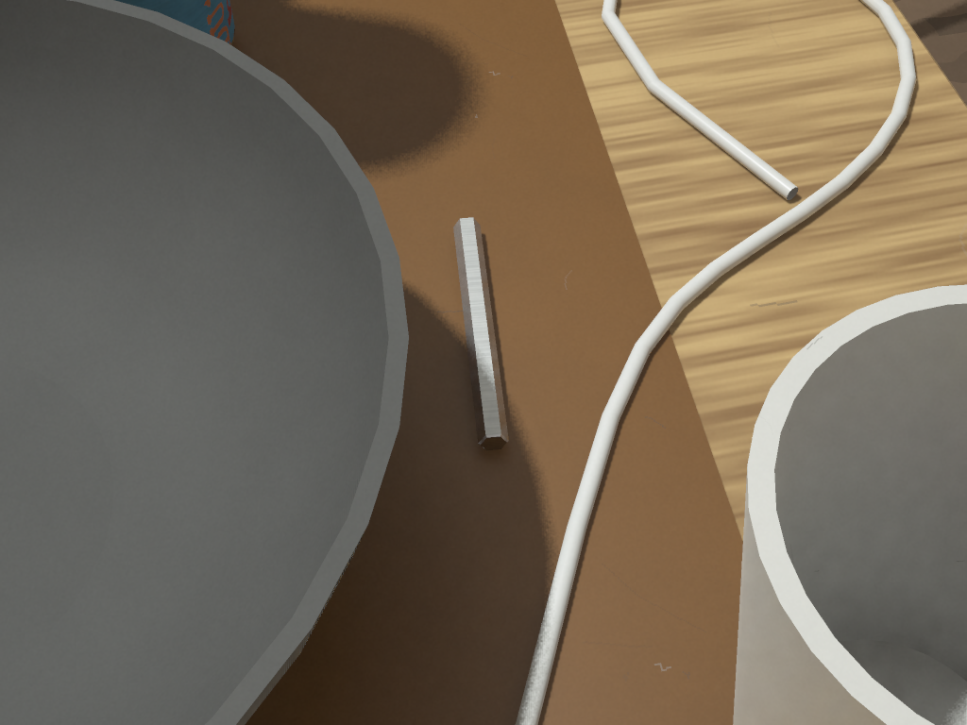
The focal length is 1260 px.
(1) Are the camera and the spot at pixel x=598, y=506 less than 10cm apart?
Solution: no
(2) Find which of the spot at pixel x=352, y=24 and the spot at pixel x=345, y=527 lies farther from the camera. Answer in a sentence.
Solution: Comparing the spot at pixel x=345, y=527 and the spot at pixel x=352, y=24, the more distant object is the spot at pixel x=352, y=24.
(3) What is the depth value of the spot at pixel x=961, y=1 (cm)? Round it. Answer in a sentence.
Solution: The estimated depth of the spot at pixel x=961, y=1 from the camera is 177cm.
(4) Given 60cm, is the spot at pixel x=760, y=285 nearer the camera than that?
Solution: yes
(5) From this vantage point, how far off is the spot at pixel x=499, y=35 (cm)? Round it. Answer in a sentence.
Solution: From the viewpoint of this photo, the spot at pixel x=499, y=35 is 31cm away.
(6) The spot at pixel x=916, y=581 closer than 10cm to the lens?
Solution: no
